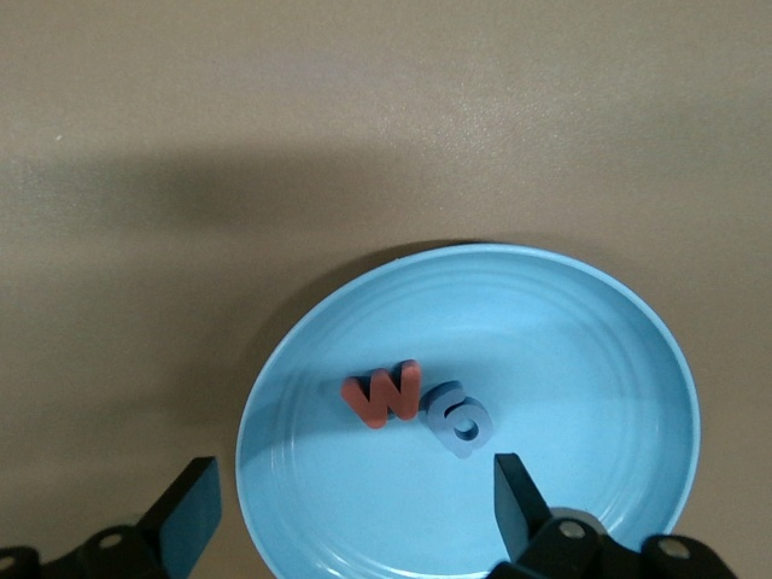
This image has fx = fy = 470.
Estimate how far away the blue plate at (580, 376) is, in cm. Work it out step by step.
Actual size ≈ 18.5 cm
Opposite edges: (244, 414), (697, 407)
Size in pixels = √((697 − 244)² + (414 − 407)²) = 453 px
Depth = focal length × actual size ÷ size in pixels = 470 × 18.5 ÷ 453 = 19.2 cm
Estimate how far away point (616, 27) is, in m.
0.178
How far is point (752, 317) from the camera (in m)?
0.212
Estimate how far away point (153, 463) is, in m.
0.214
